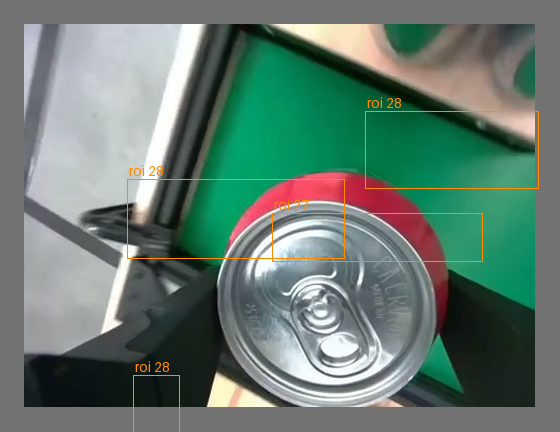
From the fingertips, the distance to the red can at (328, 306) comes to 23 mm.
